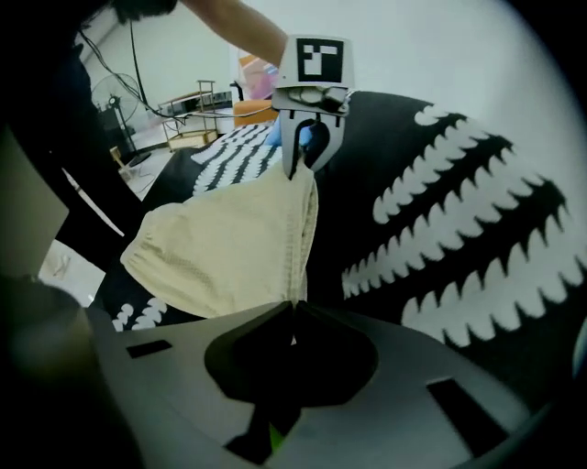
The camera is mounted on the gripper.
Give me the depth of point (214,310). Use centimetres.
16.2 centimetres or so.
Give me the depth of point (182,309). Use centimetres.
16.3 centimetres or so.
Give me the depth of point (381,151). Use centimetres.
17.4 centimetres or so.
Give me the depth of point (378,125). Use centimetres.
18.5 centimetres or so.
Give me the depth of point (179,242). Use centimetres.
22.3 centimetres or so.
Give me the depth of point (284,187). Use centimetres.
21.7 centimetres or so.
